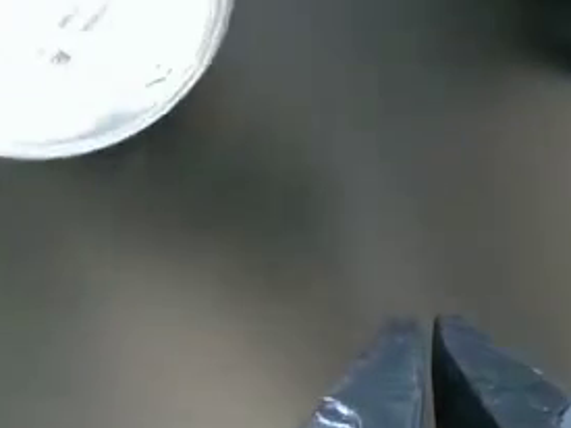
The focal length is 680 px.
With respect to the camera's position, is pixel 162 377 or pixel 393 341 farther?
pixel 162 377

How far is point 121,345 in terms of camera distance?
20.1 cm

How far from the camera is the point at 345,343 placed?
21.4cm

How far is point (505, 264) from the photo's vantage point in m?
0.22

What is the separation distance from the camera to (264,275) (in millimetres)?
206

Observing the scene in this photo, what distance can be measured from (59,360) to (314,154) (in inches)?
3.68

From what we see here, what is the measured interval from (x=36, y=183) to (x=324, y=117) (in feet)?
0.27

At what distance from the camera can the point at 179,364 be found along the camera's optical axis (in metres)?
0.20

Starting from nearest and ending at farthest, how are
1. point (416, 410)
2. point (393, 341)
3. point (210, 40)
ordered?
point (416, 410) → point (393, 341) → point (210, 40)

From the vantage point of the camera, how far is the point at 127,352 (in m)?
0.20

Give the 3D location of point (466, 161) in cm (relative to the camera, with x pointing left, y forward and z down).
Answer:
(-5.9, 21.4, -1.7)

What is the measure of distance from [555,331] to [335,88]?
115mm

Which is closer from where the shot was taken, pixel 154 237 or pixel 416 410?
pixel 416 410

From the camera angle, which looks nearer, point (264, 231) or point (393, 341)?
point (393, 341)

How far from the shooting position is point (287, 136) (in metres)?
0.20

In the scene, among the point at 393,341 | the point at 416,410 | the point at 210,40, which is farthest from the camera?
the point at 210,40

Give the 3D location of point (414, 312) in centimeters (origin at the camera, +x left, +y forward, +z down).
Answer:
(-4.2, 21.7, 3.2)

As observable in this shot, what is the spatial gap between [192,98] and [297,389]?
94 millimetres

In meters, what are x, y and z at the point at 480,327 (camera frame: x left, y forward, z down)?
(-0.066, 0.222, 0.038)

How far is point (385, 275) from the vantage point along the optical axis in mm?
213

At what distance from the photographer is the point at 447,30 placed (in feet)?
0.68

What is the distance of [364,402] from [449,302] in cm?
15.3

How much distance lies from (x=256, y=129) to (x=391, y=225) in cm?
5.1
